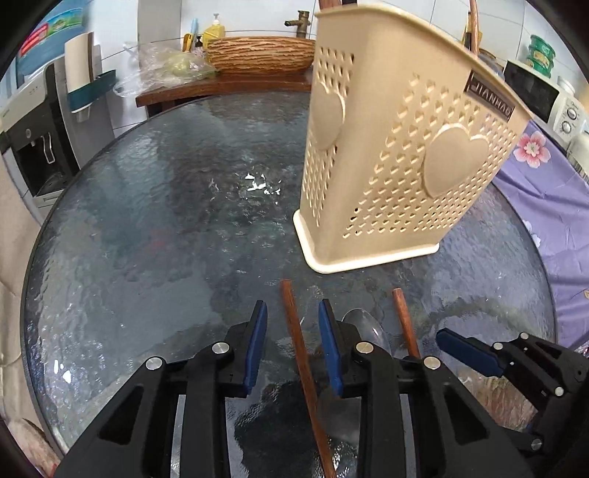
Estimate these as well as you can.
**How far apart, point to point, are the spot at pixel (350,350) and the spot at pixel (426,196)? (in cm) No need to be exact.**
10

**Is the distance from the camera to the spot at pixel (317,202) smaller than the distance from the camera to the spot at pixel (119,229)? Yes or no?**
Yes

**I want the one farther from the camera, the spot at pixel (224,130) or the spot at pixel (242,408).**
spot at pixel (224,130)

**Find the difference in distance from the camera, the spot at pixel (426,196) versus the spot at pixel (350,350). (in cm) No need to be exact.**
3

